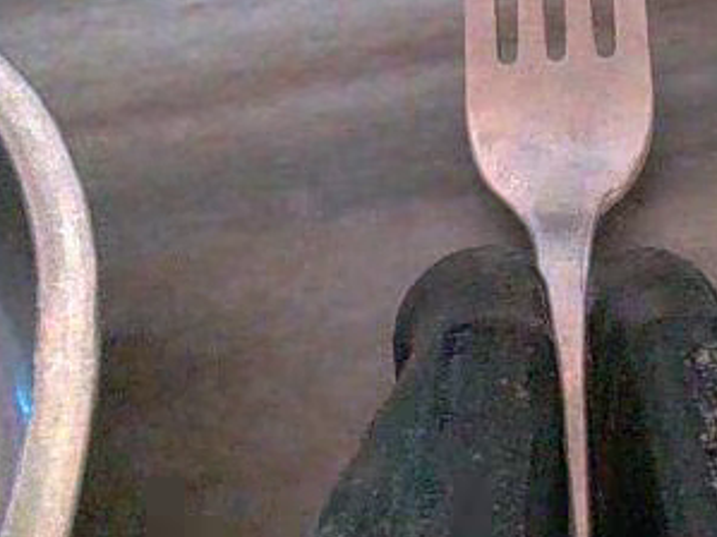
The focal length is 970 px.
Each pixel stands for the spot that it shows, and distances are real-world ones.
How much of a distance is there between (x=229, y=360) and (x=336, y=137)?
34mm

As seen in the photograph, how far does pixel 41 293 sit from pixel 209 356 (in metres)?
0.029

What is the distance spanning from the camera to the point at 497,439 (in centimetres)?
6.7

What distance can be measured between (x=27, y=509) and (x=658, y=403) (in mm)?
46

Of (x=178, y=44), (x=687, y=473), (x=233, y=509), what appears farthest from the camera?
(x=178, y=44)

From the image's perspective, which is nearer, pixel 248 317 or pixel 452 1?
pixel 248 317

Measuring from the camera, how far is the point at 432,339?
86 mm

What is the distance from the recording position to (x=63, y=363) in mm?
85

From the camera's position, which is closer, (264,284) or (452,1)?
(264,284)

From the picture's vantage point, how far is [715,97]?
11.7 centimetres

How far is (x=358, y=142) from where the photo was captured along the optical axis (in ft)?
0.415

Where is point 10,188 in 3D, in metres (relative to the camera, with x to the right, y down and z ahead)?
(-0.035, -0.008, 0.105)

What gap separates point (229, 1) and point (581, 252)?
0.074m

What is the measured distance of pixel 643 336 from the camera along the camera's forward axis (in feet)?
0.253

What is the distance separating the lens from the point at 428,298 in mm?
98

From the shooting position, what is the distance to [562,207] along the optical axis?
0.110m

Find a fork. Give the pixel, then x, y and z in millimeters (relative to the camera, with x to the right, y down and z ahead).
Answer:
(552, 104), at (24, -20, 119)

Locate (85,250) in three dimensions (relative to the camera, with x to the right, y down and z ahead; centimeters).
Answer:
(-2.4, -0.2, 9.1)
